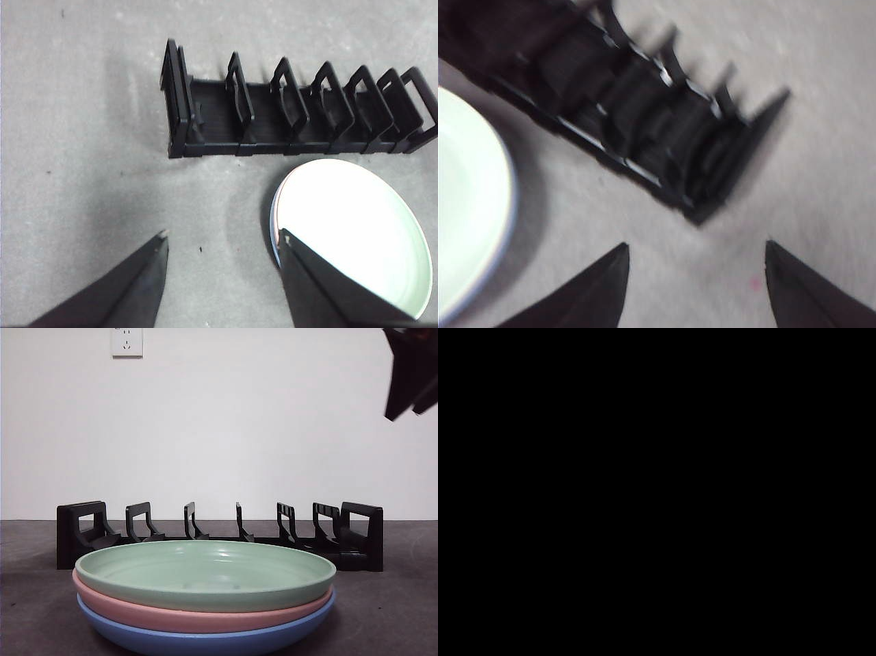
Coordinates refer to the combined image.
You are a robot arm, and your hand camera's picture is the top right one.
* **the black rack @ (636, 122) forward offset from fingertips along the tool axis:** 189 millimetres
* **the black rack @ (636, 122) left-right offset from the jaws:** Left: 51 millimetres
